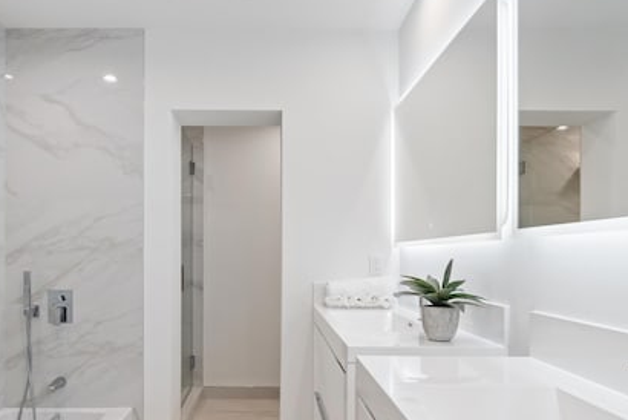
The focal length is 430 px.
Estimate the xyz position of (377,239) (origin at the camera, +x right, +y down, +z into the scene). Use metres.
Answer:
(0.37, 0.19, 2.61)

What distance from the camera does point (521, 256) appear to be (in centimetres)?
140

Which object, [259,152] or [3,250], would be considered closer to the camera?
[3,250]

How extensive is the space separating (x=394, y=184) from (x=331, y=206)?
15.7 inches

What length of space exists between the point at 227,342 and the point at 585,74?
3.03m

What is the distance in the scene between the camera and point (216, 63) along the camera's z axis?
102 inches

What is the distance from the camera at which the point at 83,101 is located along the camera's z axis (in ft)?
8.21

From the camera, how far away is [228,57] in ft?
8.57

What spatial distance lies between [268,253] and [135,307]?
1331 millimetres

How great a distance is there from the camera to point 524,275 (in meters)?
1.39

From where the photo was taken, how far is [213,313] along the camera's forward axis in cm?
344

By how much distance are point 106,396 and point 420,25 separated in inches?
105

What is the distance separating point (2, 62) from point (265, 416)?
2873 mm

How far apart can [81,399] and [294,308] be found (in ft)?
4.51

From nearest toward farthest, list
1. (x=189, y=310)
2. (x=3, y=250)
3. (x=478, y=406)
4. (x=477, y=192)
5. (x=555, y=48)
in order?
1. (x=478, y=406)
2. (x=555, y=48)
3. (x=477, y=192)
4. (x=3, y=250)
5. (x=189, y=310)

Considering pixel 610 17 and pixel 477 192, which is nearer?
pixel 610 17

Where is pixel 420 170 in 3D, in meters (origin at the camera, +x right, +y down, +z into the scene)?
(0.52, -0.18, 2.24)

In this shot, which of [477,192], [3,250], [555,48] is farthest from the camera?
[3,250]

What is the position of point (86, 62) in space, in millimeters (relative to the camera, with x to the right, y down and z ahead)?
(-1357, -867, 2530)

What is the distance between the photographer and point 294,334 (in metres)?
2.46

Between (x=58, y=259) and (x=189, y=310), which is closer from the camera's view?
(x=58, y=259)

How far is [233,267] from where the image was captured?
3.50 metres

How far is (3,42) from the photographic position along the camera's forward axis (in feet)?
8.15
